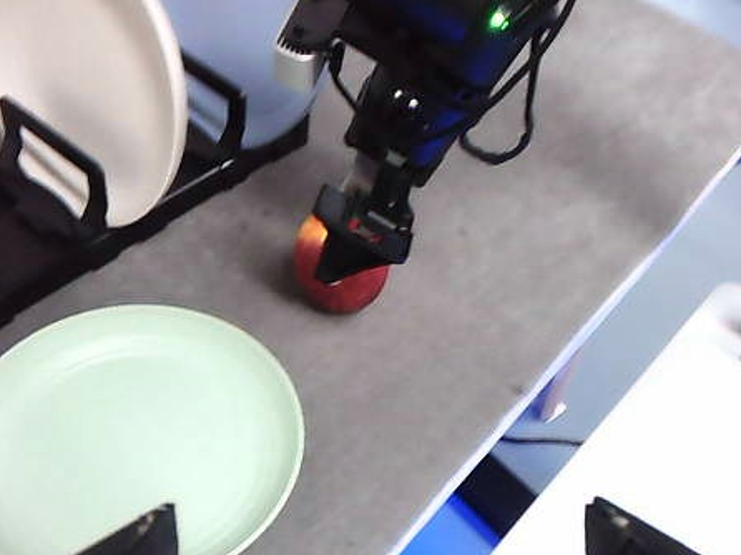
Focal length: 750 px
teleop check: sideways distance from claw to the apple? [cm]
2.0cm to the left
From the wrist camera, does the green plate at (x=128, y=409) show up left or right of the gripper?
Left
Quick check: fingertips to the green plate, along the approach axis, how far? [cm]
33.3cm
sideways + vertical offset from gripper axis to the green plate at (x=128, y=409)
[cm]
16.4cm to the left, then 12.1cm down
